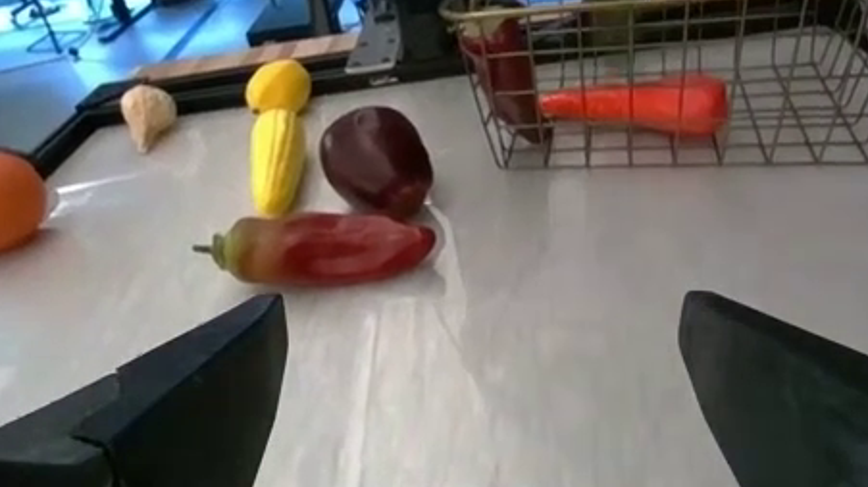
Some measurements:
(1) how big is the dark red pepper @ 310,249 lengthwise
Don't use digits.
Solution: Fourteen centimetres
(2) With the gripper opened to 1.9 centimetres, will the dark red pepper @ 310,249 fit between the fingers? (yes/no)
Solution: No
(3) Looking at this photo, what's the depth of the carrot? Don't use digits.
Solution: Forty centimetres
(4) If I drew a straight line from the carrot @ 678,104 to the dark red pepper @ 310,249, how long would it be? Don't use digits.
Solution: Twenty-five centimetres
